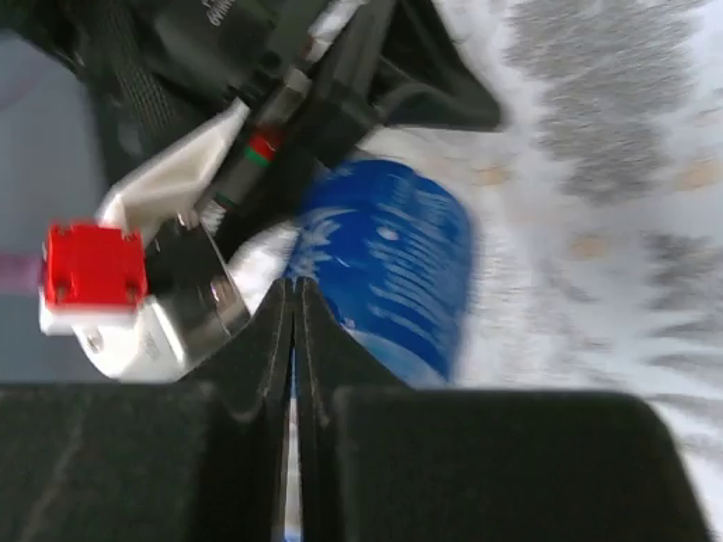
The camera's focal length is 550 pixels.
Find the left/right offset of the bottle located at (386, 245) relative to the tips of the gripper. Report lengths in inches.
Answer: right by 1.0
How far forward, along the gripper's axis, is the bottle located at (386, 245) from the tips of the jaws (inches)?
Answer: 0.7
